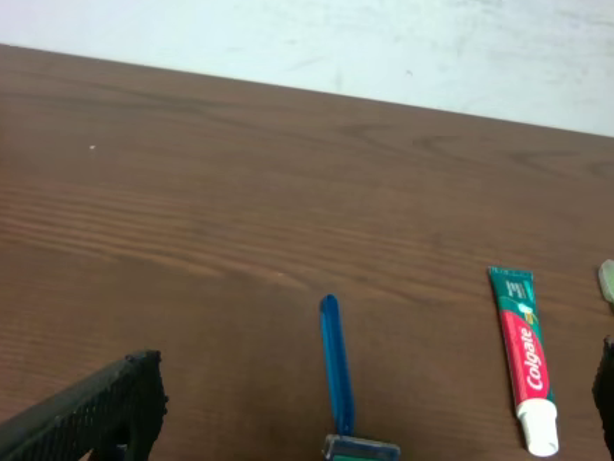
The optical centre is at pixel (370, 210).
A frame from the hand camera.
Tell me the x, y, z offset in centimetres from the gripper's fingertips to the toothpaste tube, along camera axes x forward, y right, z up.
=> (24.5, 10.7, -1.9)
